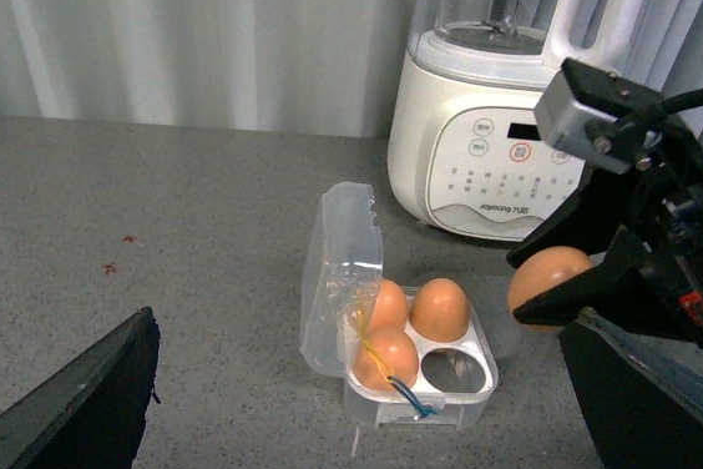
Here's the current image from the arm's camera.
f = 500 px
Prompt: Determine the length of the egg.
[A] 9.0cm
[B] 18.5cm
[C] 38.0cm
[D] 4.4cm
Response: [D]

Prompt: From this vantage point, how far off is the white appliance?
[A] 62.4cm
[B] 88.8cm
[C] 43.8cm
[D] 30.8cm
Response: [C]

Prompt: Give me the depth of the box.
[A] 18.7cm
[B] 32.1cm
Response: [B]

